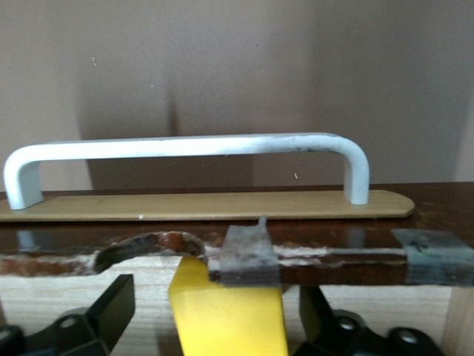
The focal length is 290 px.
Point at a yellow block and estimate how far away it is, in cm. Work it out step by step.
Position in the image: (221, 320)
Opposite edges: (172, 306), (282, 306)
Apparent size = 282 - 172 = 110 px
Physical size ≈ 5.2 cm
Distance = focal length * physical size / apparent size = 290 * 5.2 / 110 = 13.7 cm
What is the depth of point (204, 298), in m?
0.13
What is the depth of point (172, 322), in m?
0.20
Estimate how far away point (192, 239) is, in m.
0.12
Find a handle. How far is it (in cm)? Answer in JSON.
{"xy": [20, 170], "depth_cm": 13.5}
